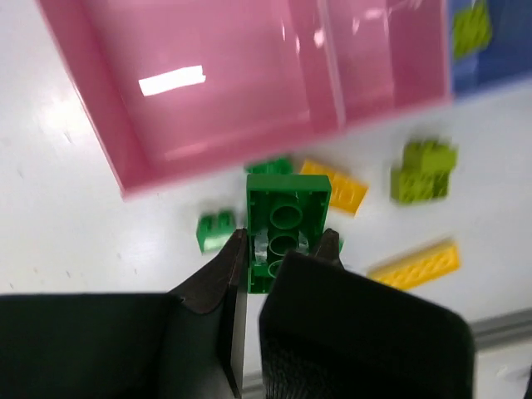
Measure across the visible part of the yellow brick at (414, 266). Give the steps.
True size: about 3.5 cm
Opposite edges: (410, 254), (421, 284)
Apparent size = sqrt((421 - 410)^2 + (284 - 254)^2) = 32 px
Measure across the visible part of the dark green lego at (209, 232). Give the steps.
True size: about 3.3 cm
Opposite edges: (196, 235), (235, 227)
Apparent size = sqrt((235 - 196)^2 + (235 - 227)^2) = 40 px
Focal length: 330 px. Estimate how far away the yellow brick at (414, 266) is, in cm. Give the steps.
Distance from the camera = focal length * true size / apparent size = 330 * 3.5 / 32 = 36.1 cm
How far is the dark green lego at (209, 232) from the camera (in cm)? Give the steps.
Distance from the camera = focal length * true size / apparent size = 330 * 3.3 / 40 = 27.2 cm
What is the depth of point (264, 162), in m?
0.267
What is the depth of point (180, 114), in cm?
26.0
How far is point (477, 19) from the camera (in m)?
0.242
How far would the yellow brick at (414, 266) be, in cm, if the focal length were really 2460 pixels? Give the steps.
Distance from the camera = focal length * true size / apparent size = 2460 * 3.5 / 32 = 269.1 cm
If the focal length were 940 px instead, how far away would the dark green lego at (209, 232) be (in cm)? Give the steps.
Distance from the camera = focal length * true size / apparent size = 940 * 3.3 / 40 = 77.5 cm
